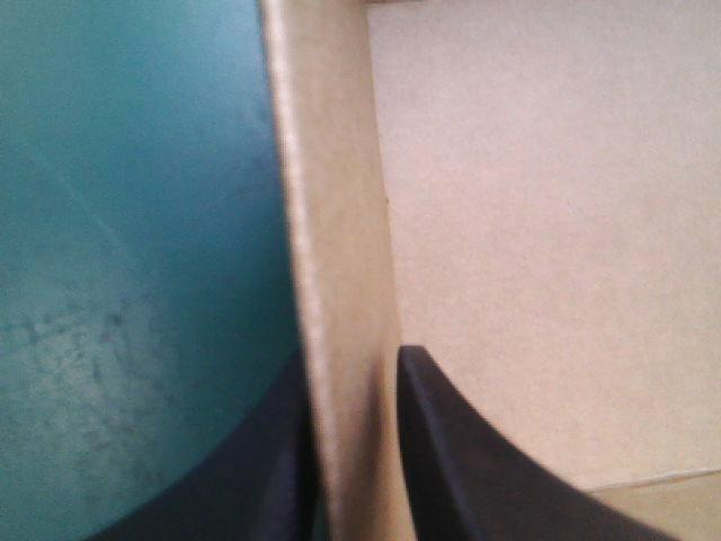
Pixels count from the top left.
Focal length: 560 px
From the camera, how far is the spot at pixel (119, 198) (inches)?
7.2
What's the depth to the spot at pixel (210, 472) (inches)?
2.9
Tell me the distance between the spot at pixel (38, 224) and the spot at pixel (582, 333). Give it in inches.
7.1
